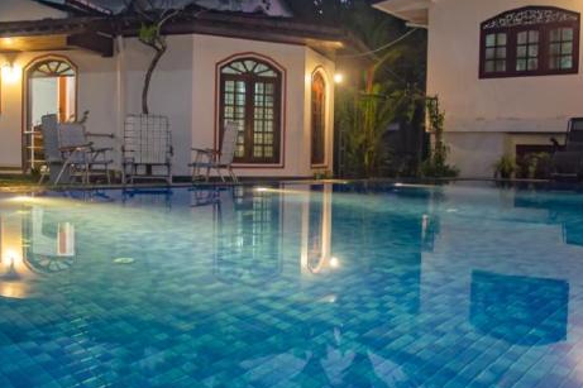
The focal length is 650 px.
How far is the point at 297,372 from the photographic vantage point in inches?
86.3

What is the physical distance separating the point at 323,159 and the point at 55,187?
7863mm

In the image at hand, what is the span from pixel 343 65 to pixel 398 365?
55.6 feet

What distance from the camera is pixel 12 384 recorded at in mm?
2040

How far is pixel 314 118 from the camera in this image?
15.8 metres

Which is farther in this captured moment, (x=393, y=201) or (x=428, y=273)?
(x=393, y=201)

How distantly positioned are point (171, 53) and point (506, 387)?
12767 mm

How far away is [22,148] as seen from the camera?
49.1 feet

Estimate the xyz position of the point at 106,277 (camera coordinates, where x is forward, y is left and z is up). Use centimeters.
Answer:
(366, 105, -47)

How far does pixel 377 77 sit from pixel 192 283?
1942 centimetres

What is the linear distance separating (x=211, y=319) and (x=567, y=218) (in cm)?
527

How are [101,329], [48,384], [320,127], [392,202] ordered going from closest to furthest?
[48,384], [101,329], [392,202], [320,127]

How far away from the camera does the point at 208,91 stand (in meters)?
13.9

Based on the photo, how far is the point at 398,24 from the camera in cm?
2103

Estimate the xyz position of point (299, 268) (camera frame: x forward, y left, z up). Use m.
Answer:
(3.98, -0.05, -0.46)

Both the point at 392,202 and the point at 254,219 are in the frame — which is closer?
the point at 254,219

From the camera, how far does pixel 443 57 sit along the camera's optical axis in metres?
15.0

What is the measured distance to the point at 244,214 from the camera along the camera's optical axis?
23.3 feet

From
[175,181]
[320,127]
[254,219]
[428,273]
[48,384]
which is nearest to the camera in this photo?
[48,384]

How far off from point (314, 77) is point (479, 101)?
154 inches

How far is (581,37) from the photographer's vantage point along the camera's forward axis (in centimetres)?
1314

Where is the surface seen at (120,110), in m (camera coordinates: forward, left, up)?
(14.25, 3.76, 1.84)

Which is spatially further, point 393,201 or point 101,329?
point 393,201
